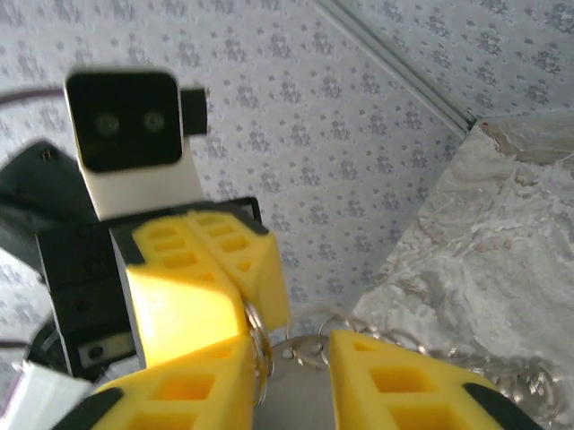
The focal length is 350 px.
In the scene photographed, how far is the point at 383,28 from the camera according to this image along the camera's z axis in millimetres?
673

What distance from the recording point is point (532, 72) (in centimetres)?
54.6

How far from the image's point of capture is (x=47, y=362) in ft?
0.80

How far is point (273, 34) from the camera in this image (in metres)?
0.67

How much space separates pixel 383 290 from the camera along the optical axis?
705 mm

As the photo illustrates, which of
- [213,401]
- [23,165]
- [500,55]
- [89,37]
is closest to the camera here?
[213,401]

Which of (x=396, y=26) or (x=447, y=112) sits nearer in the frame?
(x=396, y=26)

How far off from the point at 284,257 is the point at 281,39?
17.38 inches

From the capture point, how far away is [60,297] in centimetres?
13.8

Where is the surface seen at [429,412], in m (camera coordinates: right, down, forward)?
(0.024, 0.033, 0.059)

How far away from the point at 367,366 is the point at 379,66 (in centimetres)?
76.3

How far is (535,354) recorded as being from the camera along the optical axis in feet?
1.35

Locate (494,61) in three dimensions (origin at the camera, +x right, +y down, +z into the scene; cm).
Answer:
(34.1, -25.5, 57.3)

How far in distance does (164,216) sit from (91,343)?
63 mm

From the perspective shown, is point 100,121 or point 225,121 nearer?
point 100,121

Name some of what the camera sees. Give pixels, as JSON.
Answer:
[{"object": "keyring", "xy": [255, 333]}]

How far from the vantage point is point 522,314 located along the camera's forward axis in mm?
450

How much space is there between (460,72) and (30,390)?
0.77 m
